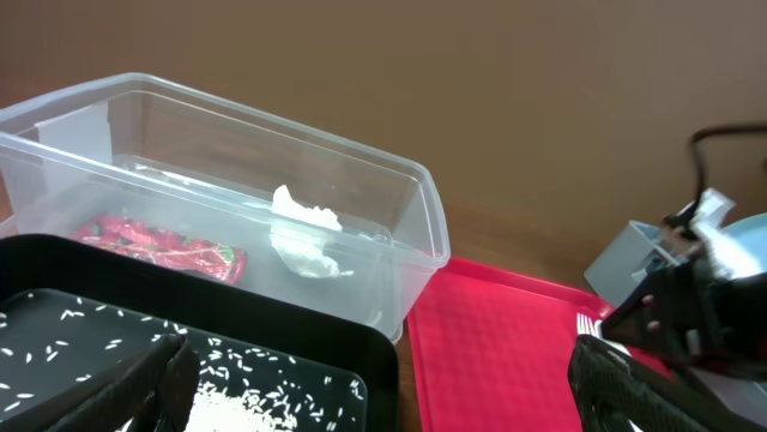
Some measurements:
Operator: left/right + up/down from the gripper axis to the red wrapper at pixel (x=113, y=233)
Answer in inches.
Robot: It's 8.2 inches left and 2.7 inches down.
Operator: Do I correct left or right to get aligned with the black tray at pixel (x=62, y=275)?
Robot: The black tray at pixel (x=62, y=275)? left.
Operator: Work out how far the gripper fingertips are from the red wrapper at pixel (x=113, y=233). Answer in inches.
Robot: Something like 11.4 inches.
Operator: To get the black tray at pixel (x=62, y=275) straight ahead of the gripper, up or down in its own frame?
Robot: Move the gripper down.
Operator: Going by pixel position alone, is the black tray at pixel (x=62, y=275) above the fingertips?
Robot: Yes.
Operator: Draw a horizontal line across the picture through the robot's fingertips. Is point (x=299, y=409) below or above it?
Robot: Point (x=299, y=409) appears below the robot's fingertips in the picture.
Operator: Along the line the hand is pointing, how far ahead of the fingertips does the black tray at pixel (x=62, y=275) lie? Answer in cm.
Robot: 15.0 centimetres.
